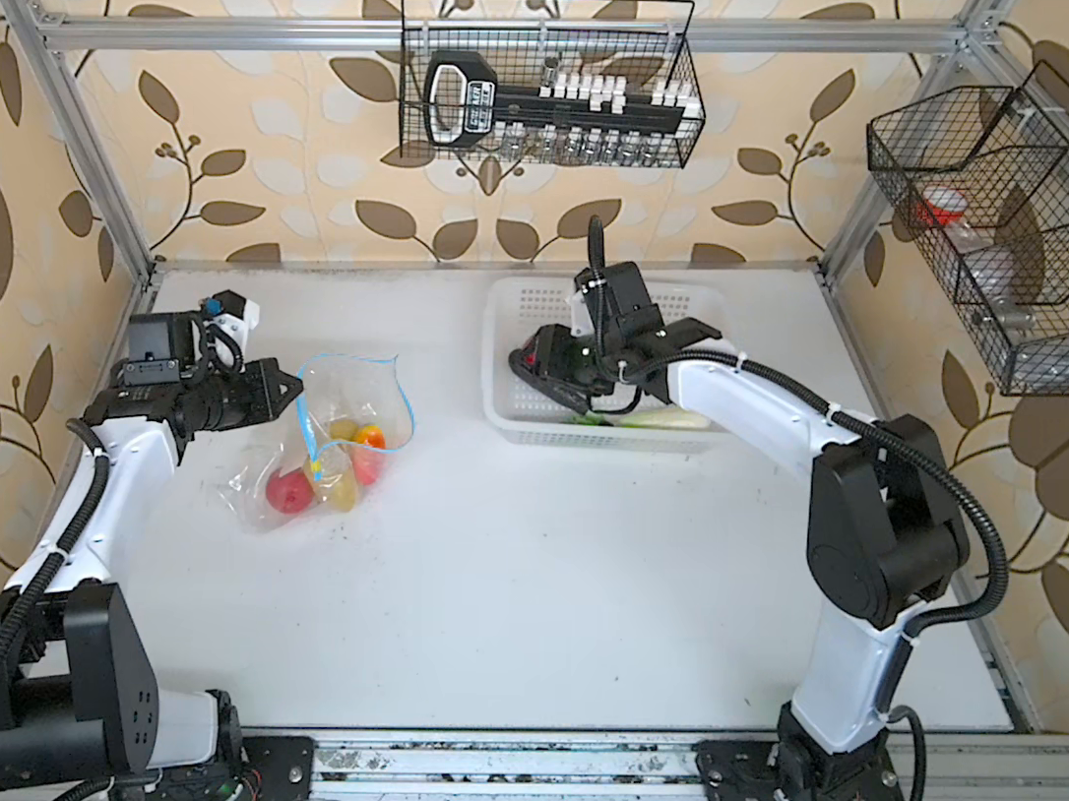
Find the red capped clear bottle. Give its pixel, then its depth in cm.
(942, 207), 82.1 cm
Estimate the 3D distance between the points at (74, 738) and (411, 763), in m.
0.443
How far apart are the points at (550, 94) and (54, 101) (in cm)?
67.5
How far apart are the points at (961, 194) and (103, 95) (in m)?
1.131
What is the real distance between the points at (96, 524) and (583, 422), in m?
0.619
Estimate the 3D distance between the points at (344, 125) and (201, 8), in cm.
23.3
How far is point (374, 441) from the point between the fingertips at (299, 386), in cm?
13.9
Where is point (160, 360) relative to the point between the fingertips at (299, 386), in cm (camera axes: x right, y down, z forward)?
-9.0, -3.6, -19.1
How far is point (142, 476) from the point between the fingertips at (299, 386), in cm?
31.2
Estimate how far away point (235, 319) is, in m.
0.779
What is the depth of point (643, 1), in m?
0.911
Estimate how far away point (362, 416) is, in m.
0.989
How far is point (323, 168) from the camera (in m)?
1.112
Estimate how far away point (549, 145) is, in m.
0.889
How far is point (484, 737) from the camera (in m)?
0.780
